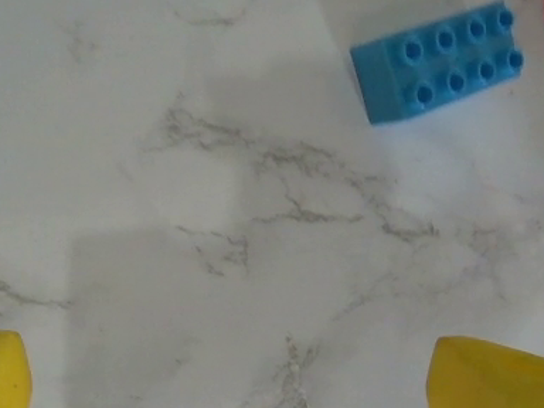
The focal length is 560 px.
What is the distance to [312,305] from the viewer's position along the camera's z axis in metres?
0.211

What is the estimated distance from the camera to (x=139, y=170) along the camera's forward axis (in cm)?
17.8

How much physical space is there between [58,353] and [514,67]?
0.651 ft

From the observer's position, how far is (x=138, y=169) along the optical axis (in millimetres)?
178

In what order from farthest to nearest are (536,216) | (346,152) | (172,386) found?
1. (536,216)
2. (346,152)
3. (172,386)

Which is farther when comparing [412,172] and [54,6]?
[412,172]

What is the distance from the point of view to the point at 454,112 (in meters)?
0.240

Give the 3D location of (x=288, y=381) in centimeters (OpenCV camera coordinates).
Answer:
(0.6, 6.6, 20.7)

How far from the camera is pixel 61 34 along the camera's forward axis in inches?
6.47

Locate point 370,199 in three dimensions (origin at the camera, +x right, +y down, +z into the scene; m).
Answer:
(0.038, -0.002, 0.221)

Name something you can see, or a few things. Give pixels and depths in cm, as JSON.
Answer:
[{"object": "blue lego", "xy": [438, 63], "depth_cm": 20.8}]

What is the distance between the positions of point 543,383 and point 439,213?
0.166 meters

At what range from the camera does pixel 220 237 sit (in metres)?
0.192

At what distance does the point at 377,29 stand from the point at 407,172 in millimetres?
58

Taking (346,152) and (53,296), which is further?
(346,152)

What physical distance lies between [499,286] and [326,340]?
92mm

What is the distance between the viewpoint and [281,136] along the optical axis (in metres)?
0.202

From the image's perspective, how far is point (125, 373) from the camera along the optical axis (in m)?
0.179
